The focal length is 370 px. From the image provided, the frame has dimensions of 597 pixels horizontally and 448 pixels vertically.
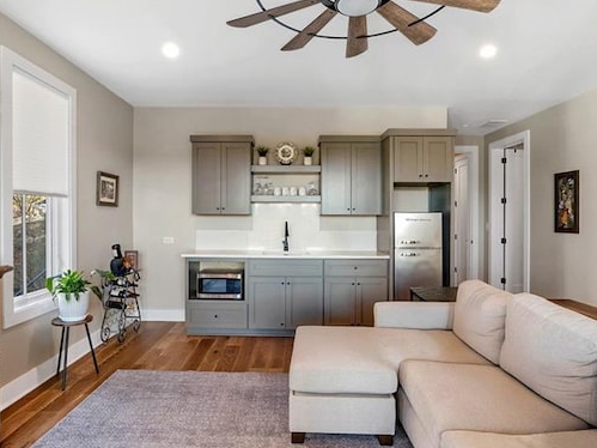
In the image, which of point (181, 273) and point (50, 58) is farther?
point (181, 273)

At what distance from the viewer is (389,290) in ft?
14.2

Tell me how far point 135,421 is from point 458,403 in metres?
2.06

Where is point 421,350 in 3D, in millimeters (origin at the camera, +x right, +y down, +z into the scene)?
(804, 820, 2438)

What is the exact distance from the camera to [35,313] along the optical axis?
3.05 meters

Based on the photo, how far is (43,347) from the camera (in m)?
3.18

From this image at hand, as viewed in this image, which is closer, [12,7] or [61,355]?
[12,7]

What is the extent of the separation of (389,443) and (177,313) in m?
3.42

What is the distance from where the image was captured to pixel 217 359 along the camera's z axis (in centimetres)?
364

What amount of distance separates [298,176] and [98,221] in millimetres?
2391

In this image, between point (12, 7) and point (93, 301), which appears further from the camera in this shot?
point (93, 301)

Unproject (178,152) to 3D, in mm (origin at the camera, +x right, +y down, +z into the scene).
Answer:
(-1581, -946, 4913)

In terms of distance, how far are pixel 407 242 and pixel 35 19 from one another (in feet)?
13.1

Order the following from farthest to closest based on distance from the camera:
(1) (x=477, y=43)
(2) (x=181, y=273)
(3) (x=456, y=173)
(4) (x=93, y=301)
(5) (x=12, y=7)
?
1. (3) (x=456, y=173)
2. (2) (x=181, y=273)
3. (4) (x=93, y=301)
4. (1) (x=477, y=43)
5. (5) (x=12, y=7)

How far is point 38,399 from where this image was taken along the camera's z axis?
2880mm

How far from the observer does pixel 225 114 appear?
4.88 meters

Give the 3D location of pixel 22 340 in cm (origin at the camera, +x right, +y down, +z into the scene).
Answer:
(-215, 90, 294)

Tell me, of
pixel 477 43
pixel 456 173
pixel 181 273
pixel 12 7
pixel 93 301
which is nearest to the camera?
pixel 12 7

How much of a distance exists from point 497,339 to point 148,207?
4259 millimetres

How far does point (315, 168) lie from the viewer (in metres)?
4.63

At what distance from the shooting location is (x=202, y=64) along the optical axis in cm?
351

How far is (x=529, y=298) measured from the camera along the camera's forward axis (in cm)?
215

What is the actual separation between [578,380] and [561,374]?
7 centimetres
